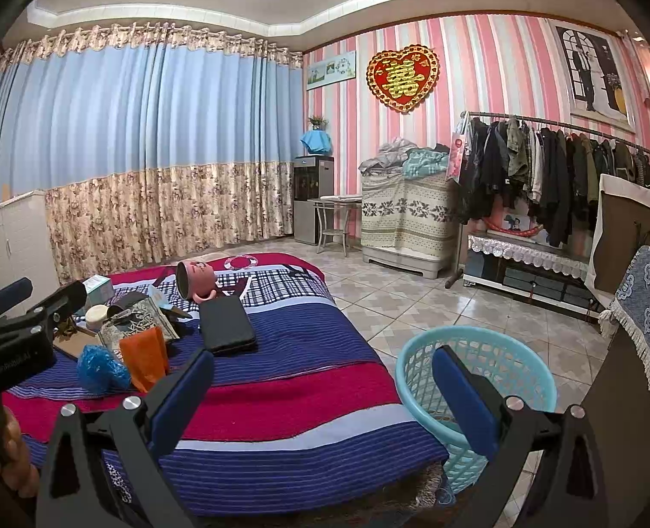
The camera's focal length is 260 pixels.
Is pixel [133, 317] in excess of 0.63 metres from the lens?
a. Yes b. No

b. No

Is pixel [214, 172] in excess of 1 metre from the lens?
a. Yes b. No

a. Yes

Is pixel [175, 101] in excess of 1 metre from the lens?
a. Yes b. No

a. Yes

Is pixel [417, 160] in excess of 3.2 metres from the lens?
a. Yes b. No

b. No

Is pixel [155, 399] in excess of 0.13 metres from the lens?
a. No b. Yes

a. No

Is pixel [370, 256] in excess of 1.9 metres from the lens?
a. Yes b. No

a. Yes

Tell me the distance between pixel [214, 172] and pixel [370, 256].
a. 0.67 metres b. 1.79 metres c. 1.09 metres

b. 1.79 metres

